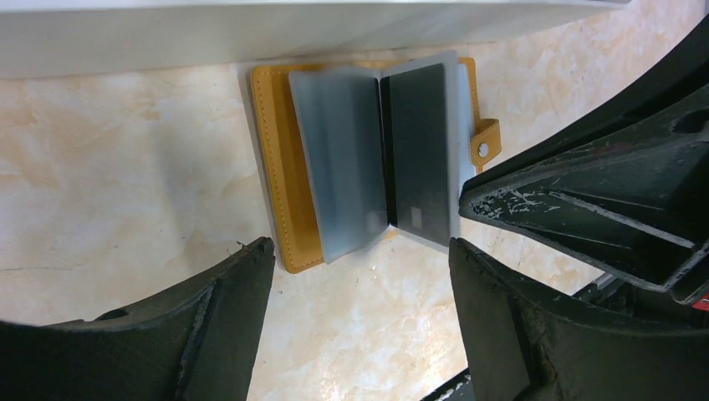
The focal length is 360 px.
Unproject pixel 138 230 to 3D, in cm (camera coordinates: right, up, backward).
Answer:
(-9.4, -1.3, -15.2)

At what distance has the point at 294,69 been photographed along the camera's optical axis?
171 mm

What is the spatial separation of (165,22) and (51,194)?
8.9 cm

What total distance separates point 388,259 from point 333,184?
2.86 inches

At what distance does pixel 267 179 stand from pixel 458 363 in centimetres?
21.0

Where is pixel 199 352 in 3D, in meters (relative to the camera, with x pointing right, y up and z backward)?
(-0.036, -0.034, -0.081)

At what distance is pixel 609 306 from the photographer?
15.71 inches

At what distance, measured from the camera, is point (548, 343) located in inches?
2.77

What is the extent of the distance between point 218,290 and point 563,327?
78 millimetres

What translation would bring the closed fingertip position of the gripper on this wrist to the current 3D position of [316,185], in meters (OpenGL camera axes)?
(-0.022, 0.027, -0.028)

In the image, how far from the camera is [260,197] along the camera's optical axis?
18.0cm

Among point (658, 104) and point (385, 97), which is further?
point (385, 97)

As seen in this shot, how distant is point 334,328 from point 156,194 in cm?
12.2

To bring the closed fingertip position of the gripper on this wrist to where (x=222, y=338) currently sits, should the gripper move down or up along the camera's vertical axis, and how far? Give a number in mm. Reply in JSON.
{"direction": "down", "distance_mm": 17}

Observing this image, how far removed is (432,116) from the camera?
16.1cm

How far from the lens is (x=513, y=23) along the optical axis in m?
0.200

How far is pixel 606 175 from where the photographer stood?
5.04 inches

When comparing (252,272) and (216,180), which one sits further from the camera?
(216,180)

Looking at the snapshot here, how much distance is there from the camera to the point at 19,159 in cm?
12.9

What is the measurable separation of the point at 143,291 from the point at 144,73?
0.304 feet

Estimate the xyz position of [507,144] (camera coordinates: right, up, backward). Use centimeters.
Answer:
(11.6, 4.5, -28.5)

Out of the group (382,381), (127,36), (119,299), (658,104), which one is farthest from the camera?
(382,381)

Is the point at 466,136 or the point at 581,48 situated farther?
the point at 581,48

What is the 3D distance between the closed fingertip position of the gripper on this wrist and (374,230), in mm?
56

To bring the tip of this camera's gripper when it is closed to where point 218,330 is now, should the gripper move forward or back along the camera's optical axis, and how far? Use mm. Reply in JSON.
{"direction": "back", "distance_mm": 57}

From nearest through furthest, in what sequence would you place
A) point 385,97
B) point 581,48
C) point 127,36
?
point 127,36
point 385,97
point 581,48

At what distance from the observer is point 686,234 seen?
12.1cm
